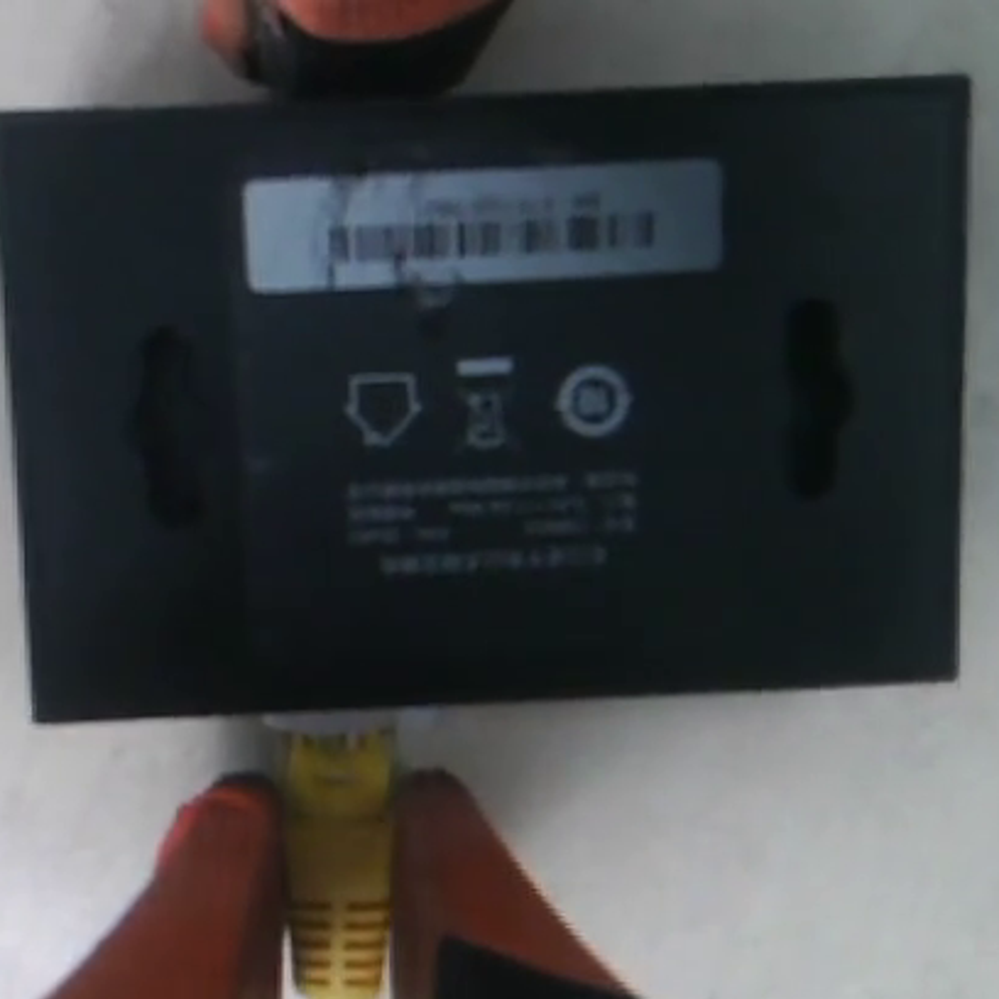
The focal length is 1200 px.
> Distance of the pale barcode label at <490, 226> from the lens?
1) 5 in 2) 8 in 3) 3 in 4) 11 in
3
